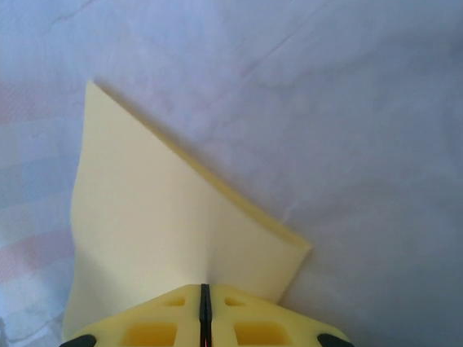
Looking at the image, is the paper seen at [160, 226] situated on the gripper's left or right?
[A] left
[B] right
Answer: A
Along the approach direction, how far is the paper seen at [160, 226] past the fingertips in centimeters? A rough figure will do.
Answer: 2 cm
